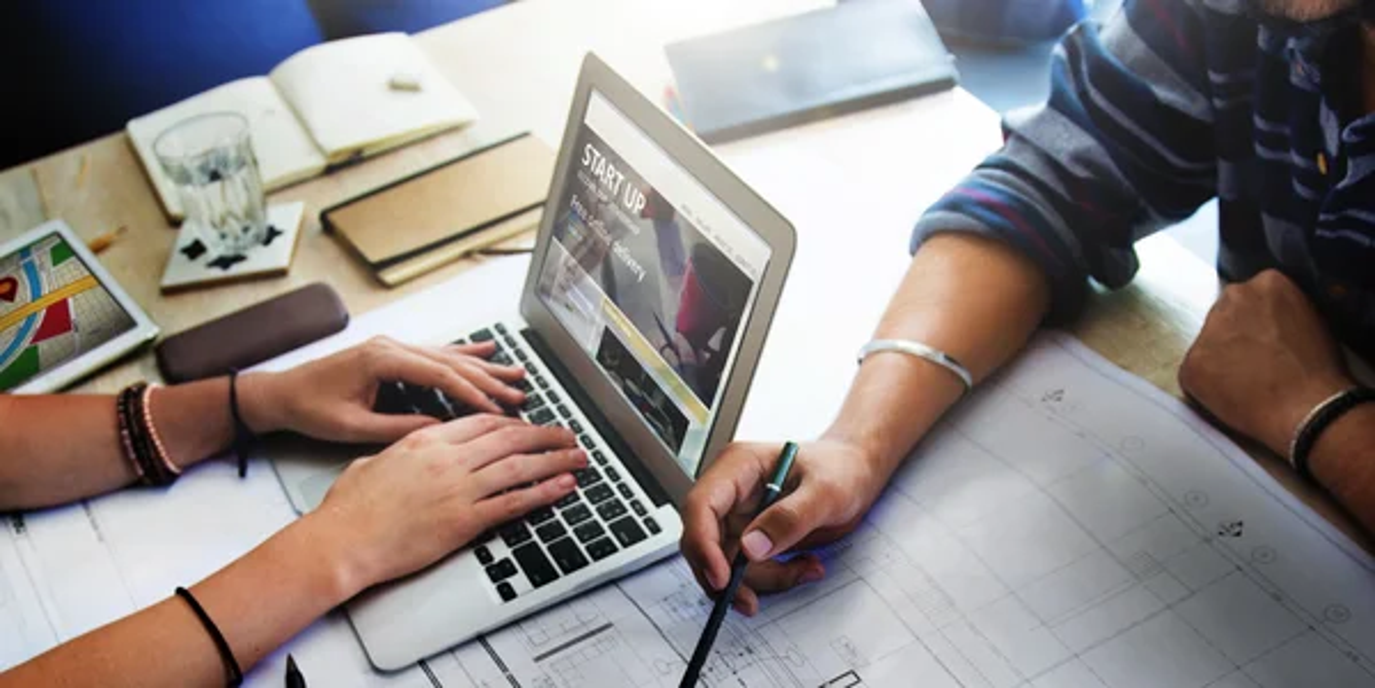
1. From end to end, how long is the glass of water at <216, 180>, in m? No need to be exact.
0.1
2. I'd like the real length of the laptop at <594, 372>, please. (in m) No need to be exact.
0.4
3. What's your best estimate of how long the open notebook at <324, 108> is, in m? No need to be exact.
0.3
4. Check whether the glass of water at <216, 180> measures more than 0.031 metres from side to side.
yep
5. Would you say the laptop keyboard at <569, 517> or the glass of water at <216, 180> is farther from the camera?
glass of water
